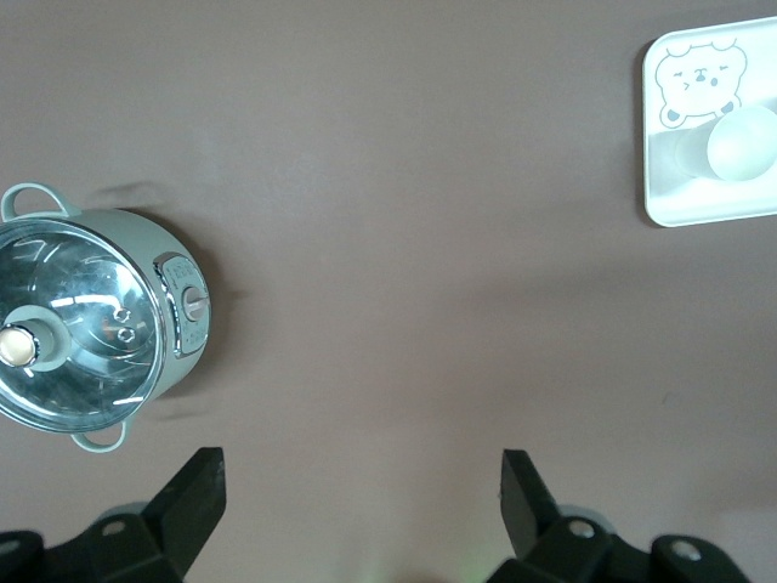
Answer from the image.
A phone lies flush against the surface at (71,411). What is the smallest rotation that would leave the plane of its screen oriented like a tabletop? 50 degrees
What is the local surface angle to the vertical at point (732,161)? 78 degrees
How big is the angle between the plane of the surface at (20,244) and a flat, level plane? 54 degrees
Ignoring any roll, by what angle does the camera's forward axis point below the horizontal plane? 78 degrees
